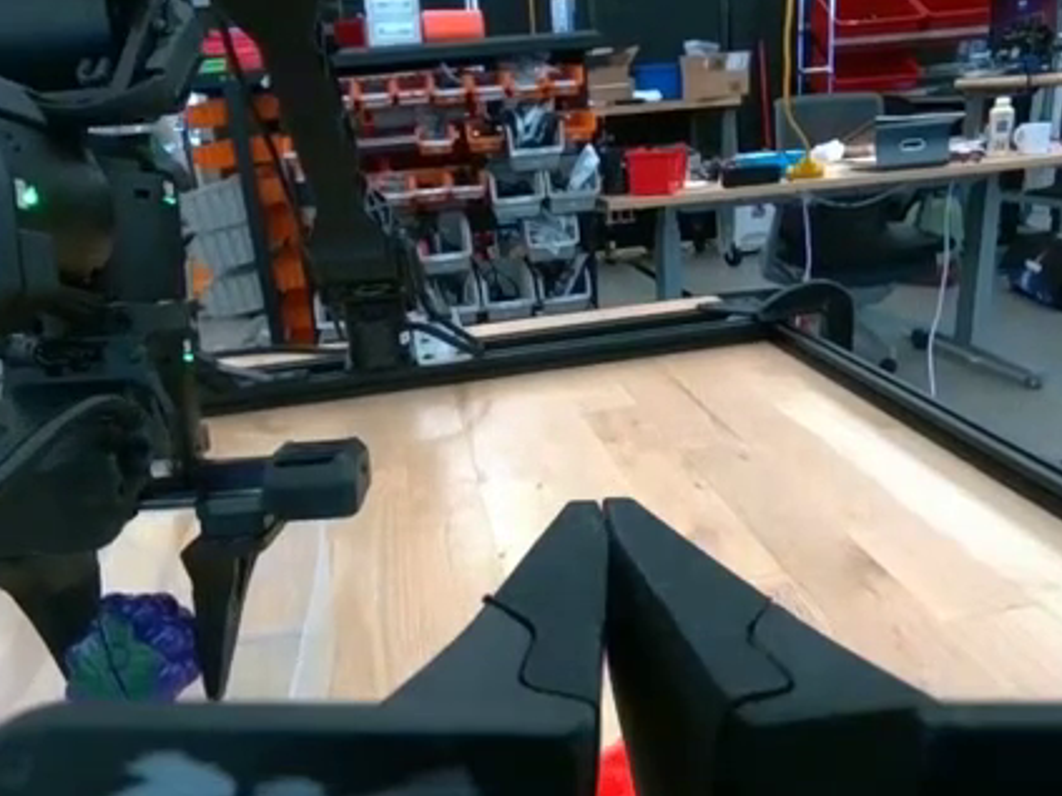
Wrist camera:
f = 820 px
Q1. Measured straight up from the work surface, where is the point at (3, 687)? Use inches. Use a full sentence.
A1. Relative to the work surface, the height of the point at (3, 687) is 0.0in.

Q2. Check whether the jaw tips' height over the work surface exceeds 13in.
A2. No.

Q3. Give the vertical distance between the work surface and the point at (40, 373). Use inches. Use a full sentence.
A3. Measured up from the work surface, the point at (40, 373) is at 6.6in.

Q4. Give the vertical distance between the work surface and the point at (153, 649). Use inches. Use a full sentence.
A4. Measured up from the work surface, the point at (153, 649) is at 2.5in.

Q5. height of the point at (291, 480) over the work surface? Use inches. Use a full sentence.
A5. Measured up from the work surface, the point at (291, 480) is at 4.7in.

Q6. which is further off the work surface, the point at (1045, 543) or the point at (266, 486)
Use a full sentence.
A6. The one that's higher is the point at (266, 486).

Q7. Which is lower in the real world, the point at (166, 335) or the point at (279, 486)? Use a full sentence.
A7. The one that's lower is the point at (279, 486).

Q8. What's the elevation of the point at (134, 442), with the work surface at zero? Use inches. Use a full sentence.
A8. The point at (134, 442) is 5.8in above the work surface.

